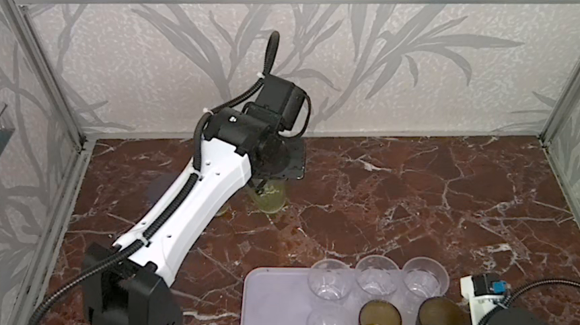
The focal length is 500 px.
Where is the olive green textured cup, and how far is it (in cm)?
(378, 323), 90.6 cm
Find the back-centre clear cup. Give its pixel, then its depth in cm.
(377, 276), 93.6 cm
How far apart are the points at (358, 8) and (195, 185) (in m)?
0.64
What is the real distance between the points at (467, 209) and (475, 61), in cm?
33.9
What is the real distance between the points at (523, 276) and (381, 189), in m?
0.34
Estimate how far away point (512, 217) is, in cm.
109.1
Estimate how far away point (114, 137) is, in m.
1.25
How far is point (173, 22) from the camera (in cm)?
104.2
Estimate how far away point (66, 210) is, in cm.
112.8
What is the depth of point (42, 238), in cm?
111.2
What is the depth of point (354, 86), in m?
1.18
